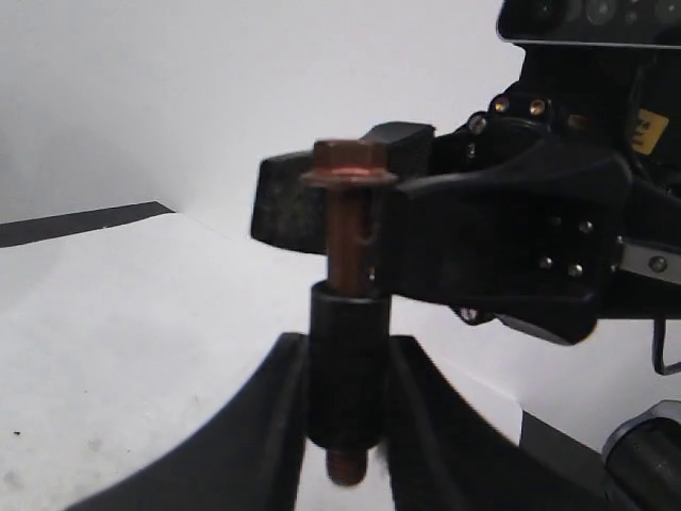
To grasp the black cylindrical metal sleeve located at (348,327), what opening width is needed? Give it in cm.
about 1.6 cm

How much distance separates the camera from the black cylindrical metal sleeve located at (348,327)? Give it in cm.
about 10.4 cm

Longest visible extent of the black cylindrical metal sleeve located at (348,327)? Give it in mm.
about 32 mm

